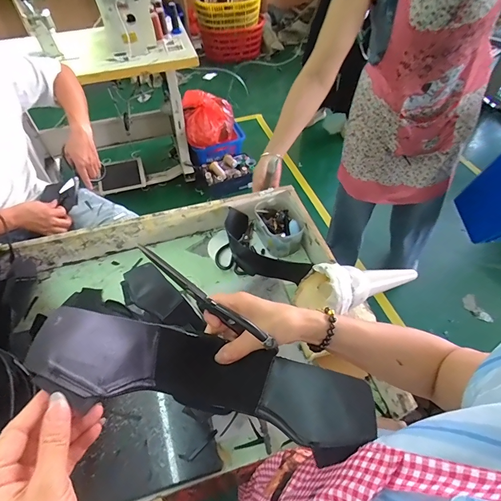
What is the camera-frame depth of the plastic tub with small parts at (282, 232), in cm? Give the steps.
Opposite edges: (279, 200), (279, 258)
Actual span parallel to the image plane ≈ 14.1 cm
Span in pixels = 258 - 200 = 58 px
Focal length ≈ 330 px
Depth = focal length × actual span / span in pixels = 330 × 14.1 / 58 = 80.2 cm
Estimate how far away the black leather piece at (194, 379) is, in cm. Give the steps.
Opposite edges: (31, 345), (377, 426)
Actual span parallel to the image plane ≈ 35.2 cm
Span in pixels = √((377 - 31)² + (426 - 345)²) = 355 px
Depth = focal length × actual span / span in pixels = 330 × 35.2 / 355 = 32.7 cm
